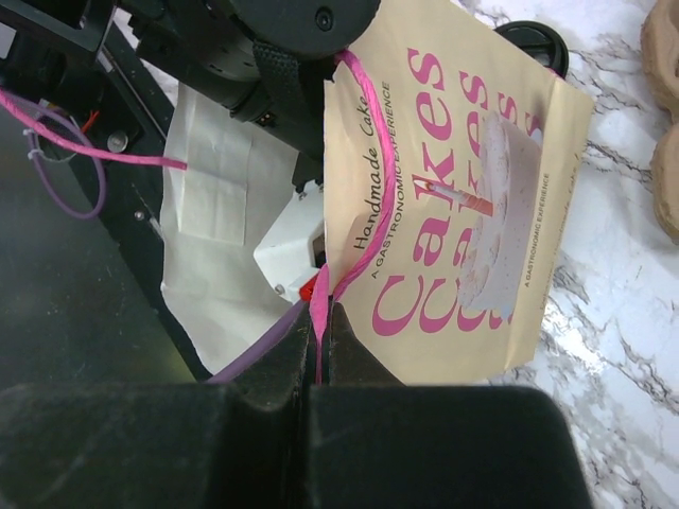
I'd like the distance from the camera to the surface at <646, 476>. Use a full sentence.
Answer:
The surface at <646, 476> is at a depth of 34.4 cm.
Is the surface at <411, 173> farther from the camera than the surface at <367, 17>?
Answer:
Yes.
Work out how far the surface at <410, 229> is from the camera's viewpoint. Use a full sentence.
Answer:
The surface at <410, 229> sits 17.2 cm from the camera.
